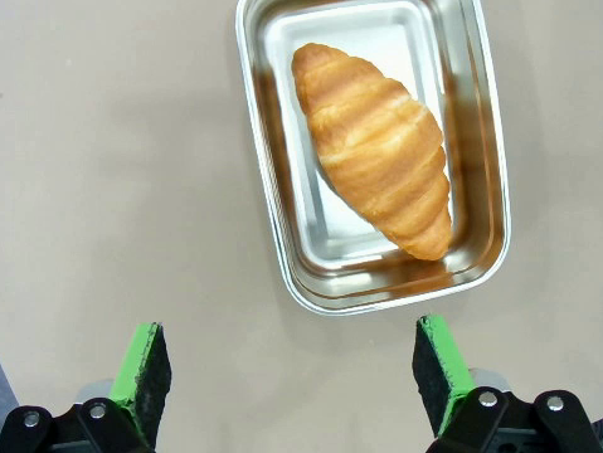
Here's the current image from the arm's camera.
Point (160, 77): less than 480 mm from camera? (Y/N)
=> Y
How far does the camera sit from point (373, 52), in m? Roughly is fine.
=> 0.27 m
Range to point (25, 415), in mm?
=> 86 mm
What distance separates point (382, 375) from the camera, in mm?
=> 320 mm
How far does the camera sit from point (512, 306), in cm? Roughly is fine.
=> 31 cm
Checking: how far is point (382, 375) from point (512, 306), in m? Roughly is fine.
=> 0.11 m
